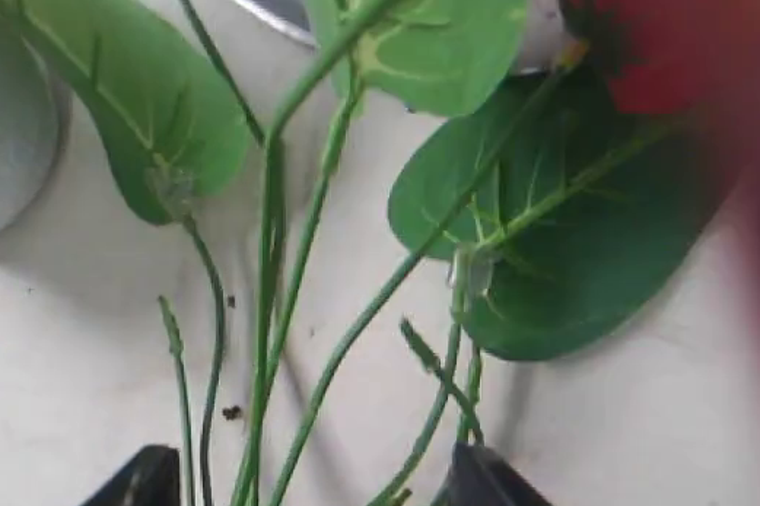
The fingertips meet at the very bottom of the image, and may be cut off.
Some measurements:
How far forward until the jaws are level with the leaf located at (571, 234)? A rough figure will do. 0.09 meters
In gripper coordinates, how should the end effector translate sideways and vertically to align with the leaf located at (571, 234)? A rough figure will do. right: 0.07 meters, up: 0.02 meters
